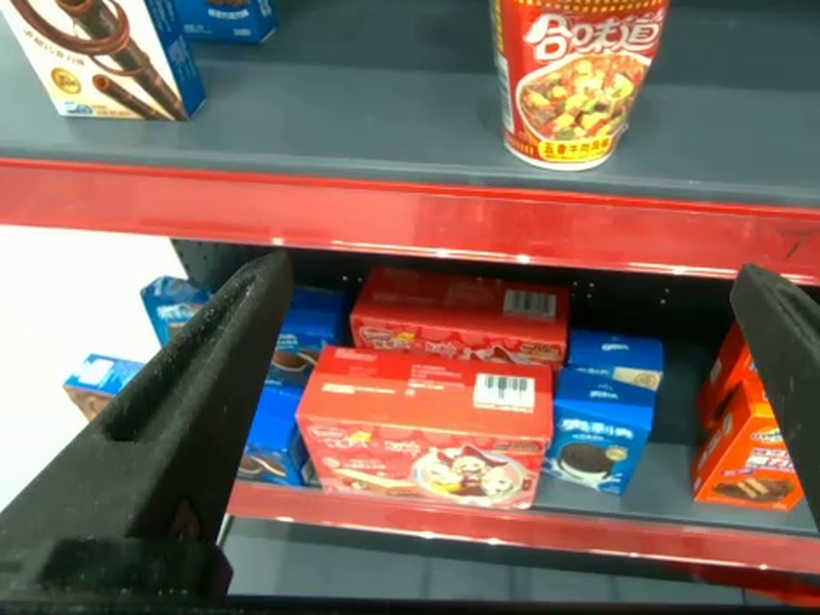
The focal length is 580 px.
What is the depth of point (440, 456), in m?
0.538
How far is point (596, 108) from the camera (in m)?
0.298
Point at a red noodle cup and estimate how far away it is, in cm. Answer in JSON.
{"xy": [577, 35], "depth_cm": 27.1}
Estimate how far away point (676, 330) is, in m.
0.759
